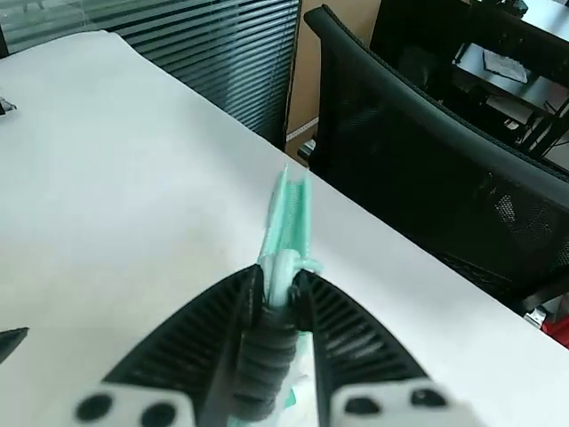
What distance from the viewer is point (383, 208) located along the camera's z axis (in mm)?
645

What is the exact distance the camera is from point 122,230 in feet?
1.442

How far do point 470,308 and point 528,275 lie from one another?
0.151 metres

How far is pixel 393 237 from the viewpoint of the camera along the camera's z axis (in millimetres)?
520

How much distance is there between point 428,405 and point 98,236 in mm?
424

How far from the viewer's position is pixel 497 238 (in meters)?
0.539

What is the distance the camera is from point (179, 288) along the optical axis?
41.3 cm

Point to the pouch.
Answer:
(291,214)

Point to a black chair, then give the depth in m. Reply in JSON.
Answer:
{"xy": [428, 168], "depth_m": 0.529}

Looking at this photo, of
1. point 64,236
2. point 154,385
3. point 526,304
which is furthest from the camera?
point 526,304

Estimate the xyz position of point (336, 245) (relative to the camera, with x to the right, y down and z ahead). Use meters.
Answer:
(0.052, 0.039, 0.491)

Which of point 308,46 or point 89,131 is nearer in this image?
point 89,131

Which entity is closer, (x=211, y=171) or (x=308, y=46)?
(x=211, y=171)

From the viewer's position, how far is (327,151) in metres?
0.676

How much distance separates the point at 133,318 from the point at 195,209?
0.145 m

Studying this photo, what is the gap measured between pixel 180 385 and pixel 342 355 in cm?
3.6

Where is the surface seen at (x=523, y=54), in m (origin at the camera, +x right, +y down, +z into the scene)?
(0.571, -0.396, 1.001)

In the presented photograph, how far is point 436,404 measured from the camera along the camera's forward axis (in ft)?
0.251

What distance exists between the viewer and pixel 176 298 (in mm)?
406
